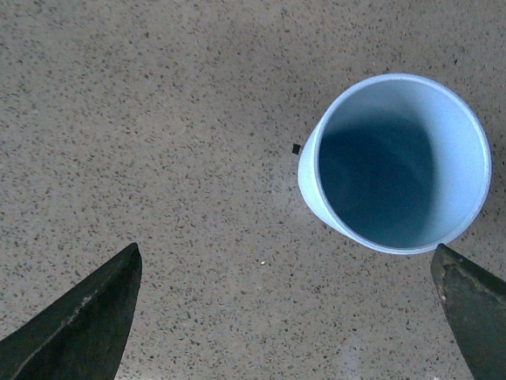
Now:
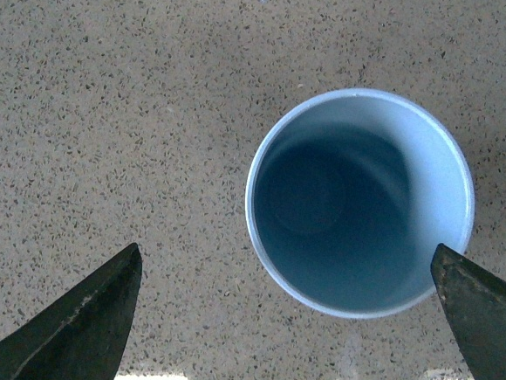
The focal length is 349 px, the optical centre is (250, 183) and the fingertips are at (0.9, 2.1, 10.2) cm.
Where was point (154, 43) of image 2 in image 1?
[206, 40]
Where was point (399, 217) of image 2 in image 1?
[420, 198]
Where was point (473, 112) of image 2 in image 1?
[481, 111]
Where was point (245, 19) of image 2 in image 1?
[286, 24]
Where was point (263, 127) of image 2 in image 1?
[299, 117]
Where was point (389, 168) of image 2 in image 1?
[415, 151]
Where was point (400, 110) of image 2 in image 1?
[434, 93]
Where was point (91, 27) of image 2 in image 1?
[151, 25]
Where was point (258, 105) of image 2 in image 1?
[295, 98]
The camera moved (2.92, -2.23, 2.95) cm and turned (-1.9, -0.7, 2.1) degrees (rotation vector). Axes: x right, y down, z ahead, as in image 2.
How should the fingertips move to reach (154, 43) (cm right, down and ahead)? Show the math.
Same point in image 1: (206, 40)
Lens distortion: small
Corrected for the turn = (206, 40) rotated by (1.9, 0.7, -2.1) degrees = (204, 28)
Shift in x = 204 − 154 = 50 px
Pixels from centre = 204 − 250 = -46 px
Depth = (focal length × move right − pixels from centre × move ahead) / shift = (349 × 2.92 − (-46) × 2.95) / 50 = (1019.08 − (-135.7)) / 50 = 1154.78 / 50 = 23.1 cm
Right of the camera = (x − centre x) × depth / focal length = (154 − 250) × 23.1 / 349 = -6.4 cm
Down from the camera = (y − centre y) × depth / focal length = (43 − 183) × 23.1 / 349 = -9.3 cm
From the fingertips = (right, down, depth) − fingertips = (-6.4, -9.3, 23.1) − (0.9, 2.1, 10.2) = (-7.3, -11.4, 12.9) cm
Between the fingers? no
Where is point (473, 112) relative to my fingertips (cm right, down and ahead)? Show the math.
Same point in image 1: (481, 111)
Lens distortion: small
Corrected for the turn = (481, 111) rotated by (1.9, 0.7, -2.1) degrees = (486, 90)
Shift in y = 90 − 112 = -22 px
Pixels from centre = 90 − 183 = -93 px
Depth = (focal length × move down − pixels from centre × move ahead) / shift = (349 × (-2.23) − (-93) × 2.95) / (-22) = (-778.27 − (-274.35)) / (-22) = -503.92 / (-22) = 22.9 cm
Right of the camera ≈ 14.8 cm
Down from the camera ≈ -4.7 cm
From the fingertips = (right, down, depth) − fingertips = (14.8, -4.7, 22.9) − (0.9, 2.1, 10.2) = (13.9, -6.8, 12.7) cm
Between the fingers? no
